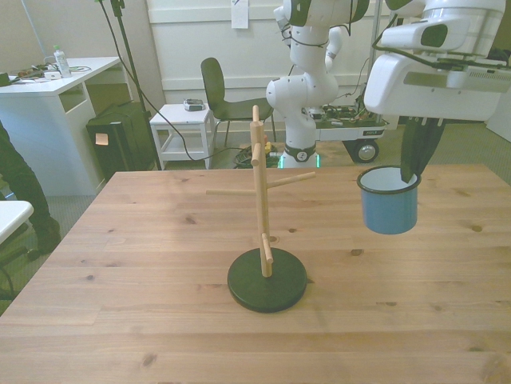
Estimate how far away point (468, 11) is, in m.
0.352
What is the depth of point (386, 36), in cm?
39.8
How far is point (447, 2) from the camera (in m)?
0.363
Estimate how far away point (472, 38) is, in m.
0.361
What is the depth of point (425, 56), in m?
0.371
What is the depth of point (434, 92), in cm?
40.7
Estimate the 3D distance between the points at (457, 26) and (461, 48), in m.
0.025
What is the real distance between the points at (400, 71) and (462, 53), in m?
0.073
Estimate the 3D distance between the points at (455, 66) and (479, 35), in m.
0.038
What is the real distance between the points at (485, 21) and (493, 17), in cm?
1.0
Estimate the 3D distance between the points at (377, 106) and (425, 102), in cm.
7.0
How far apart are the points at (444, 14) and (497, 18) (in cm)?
5.6
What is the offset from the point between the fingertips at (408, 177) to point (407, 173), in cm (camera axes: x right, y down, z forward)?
-0.8, -0.5, -1.4
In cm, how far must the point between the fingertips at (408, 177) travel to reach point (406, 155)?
3.9
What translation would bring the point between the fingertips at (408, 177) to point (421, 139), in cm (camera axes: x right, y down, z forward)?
0.1, -5.2, -3.8
